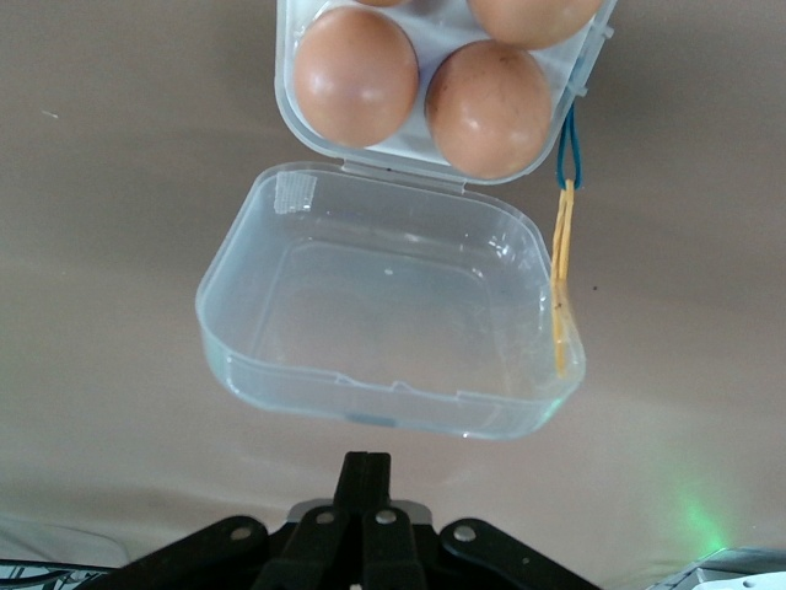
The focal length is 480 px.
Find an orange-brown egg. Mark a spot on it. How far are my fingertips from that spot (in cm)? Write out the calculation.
Where the fingertips would meet: pixel (366, 480), depth: about 16.4 cm
Orange-brown egg: pixel (356, 62), depth: about 14.7 cm
Ahead = object depth - fingertip depth = 14.7 - 16.4 = -1.7 cm
Right of the fingertips: about -0.2 cm
Down from the fingertips: about -13.6 cm
Straight-line distance = sqrt(ahead^2 + right^2 + down^2) = sqrt((-1.7)^2 + (-0.2)^2 + (-13.6)^2) = 13.7 cm
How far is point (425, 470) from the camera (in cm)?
40.4
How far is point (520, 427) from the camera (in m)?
0.123
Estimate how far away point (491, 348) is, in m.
0.179
